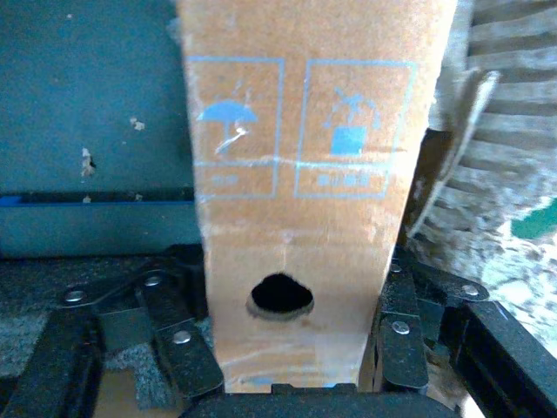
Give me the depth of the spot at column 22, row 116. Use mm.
Maybe 226 mm.

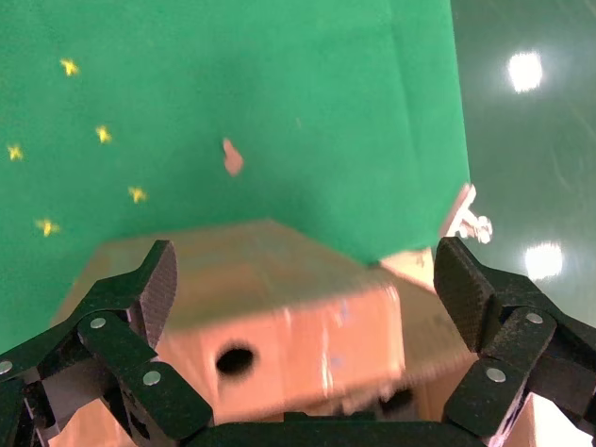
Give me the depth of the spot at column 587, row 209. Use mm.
Maybe 543 mm.

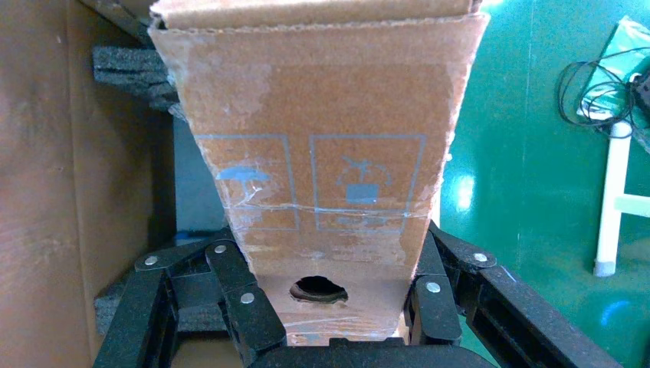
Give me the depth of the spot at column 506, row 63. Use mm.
Maybe 407 mm.

